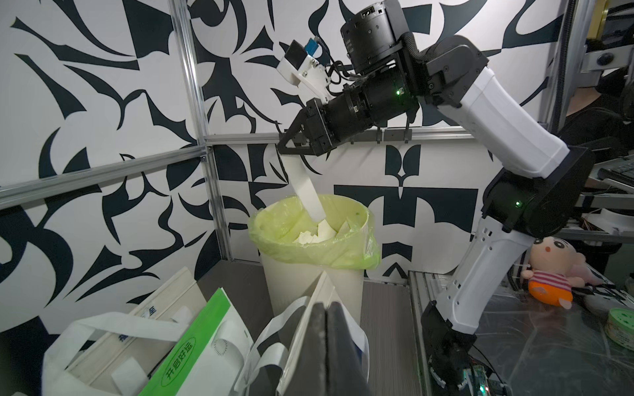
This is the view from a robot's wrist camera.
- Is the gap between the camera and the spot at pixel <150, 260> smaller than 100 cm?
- Yes.
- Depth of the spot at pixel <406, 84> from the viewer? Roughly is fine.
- 27 cm.
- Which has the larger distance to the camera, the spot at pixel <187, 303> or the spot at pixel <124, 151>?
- That would be the spot at pixel <124, 151>.
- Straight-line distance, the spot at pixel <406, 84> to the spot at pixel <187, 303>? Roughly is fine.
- Estimated: 48 cm.
